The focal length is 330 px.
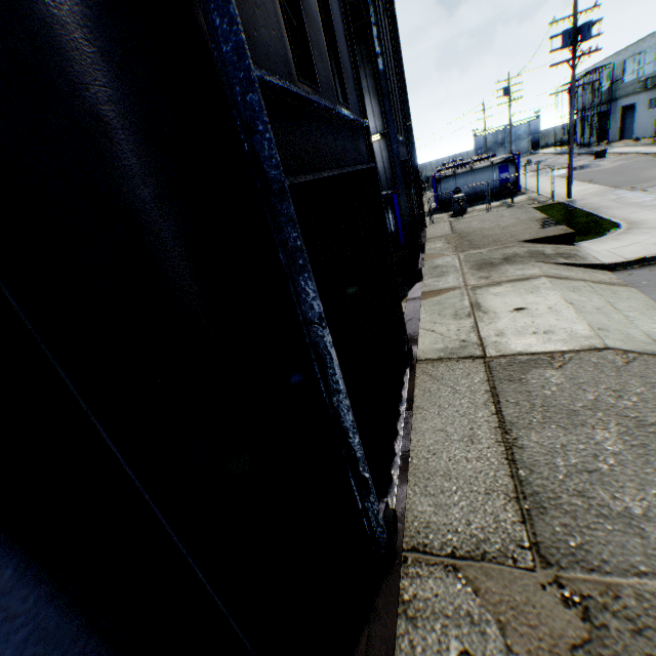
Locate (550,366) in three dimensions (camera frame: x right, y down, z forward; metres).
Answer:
(4.37, 0.75, 6.43)

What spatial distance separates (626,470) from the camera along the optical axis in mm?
4258

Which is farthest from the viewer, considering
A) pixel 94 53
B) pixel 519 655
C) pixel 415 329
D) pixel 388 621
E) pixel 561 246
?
pixel 561 246

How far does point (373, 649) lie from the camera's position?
3.28 m

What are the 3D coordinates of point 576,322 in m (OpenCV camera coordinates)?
(5.73, -0.13, 7.56)

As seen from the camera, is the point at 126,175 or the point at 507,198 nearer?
the point at 126,175

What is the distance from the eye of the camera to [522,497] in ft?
14.1

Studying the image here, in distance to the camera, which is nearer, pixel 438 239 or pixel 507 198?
pixel 438 239

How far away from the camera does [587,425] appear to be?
5.02 metres

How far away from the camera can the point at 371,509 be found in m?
3.79

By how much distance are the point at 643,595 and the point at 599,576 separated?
33cm

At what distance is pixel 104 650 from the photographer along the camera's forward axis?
1.16 metres

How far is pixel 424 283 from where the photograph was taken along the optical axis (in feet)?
40.8

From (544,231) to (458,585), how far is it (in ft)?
50.1

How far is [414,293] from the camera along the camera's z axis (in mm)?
11617

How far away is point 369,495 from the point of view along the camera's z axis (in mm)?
3684

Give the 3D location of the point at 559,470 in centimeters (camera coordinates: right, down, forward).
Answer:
(317, 196, 449)

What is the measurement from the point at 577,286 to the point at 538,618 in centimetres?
915

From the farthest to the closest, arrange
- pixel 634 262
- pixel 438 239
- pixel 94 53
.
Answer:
pixel 438 239 → pixel 634 262 → pixel 94 53

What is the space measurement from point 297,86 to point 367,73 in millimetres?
18487

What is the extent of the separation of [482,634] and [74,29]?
5.65m

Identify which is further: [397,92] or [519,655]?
[397,92]

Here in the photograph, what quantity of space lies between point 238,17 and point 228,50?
18 cm
